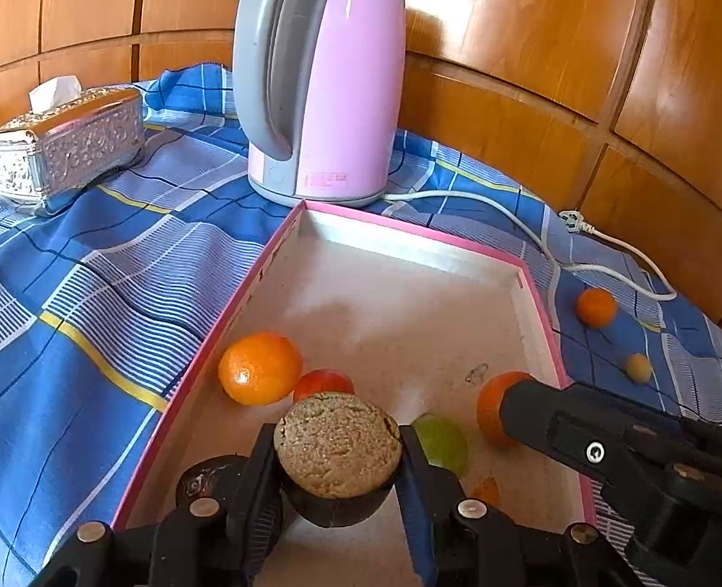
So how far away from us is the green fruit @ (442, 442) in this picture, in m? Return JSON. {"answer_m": 0.149}
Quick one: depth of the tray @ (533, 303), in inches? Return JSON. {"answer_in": 10.2}
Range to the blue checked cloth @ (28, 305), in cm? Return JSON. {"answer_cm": 19.2}
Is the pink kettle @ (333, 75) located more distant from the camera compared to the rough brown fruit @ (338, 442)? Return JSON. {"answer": true}
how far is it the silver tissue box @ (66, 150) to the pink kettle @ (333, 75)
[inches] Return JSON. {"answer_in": 10.5}
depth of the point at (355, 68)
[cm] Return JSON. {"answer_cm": 27.5}
